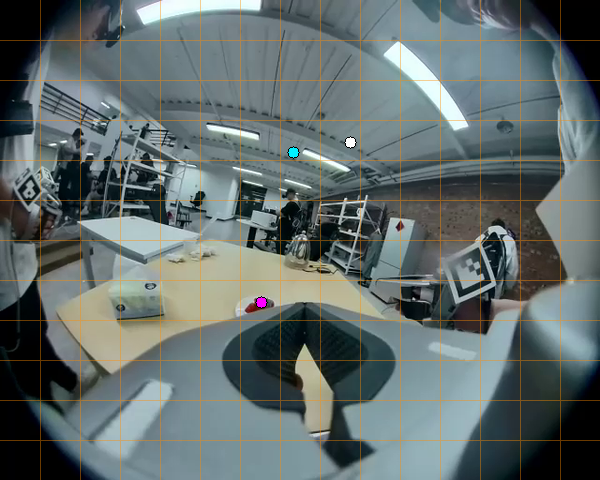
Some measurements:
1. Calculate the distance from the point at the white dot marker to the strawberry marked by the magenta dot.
A straight line from the point at the white dot marker to the strawberry marked by the magenta dot would be 3.23 m long.
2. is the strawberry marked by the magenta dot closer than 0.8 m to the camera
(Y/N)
Y
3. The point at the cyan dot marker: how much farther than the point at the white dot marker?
The extra depth of the point at the cyan dot marker over the point at the white dot marker is 1.02 m.
